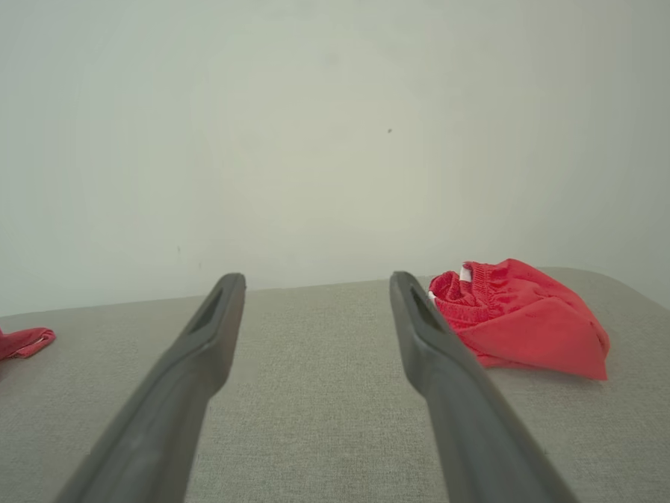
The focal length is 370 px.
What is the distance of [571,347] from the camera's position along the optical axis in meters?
0.29

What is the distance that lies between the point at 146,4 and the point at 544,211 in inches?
27.69

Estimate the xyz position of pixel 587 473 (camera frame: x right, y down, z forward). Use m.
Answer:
(0.160, 0.141, 0.232)

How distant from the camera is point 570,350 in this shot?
29.0 cm

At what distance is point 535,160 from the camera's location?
0.58m

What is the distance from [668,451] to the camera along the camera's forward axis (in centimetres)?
23.7

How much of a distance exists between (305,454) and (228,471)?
5.6 centimetres

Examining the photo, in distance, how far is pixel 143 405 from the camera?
2.60 inches

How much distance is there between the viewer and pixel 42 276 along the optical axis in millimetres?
691

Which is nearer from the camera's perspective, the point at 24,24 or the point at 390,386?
the point at 390,386

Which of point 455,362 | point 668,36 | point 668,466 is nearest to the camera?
point 455,362

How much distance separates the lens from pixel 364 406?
0.30m

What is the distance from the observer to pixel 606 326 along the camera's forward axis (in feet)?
1.20

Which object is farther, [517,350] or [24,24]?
[24,24]

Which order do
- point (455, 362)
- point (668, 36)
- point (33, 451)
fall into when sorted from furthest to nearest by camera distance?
point (668, 36) → point (33, 451) → point (455, 362)

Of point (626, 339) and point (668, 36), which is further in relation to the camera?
point (668, 36)

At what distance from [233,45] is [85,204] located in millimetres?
383

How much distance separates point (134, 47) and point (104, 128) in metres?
0.14

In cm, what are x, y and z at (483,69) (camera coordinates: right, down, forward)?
(22.0, -26.9, 54.0)

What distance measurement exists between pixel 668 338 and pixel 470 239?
31.3 cm

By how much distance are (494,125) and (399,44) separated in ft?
0.62

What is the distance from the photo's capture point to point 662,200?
58.6 cm

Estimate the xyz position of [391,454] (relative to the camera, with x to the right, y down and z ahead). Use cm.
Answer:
(4.0, 14.4, 26.1)
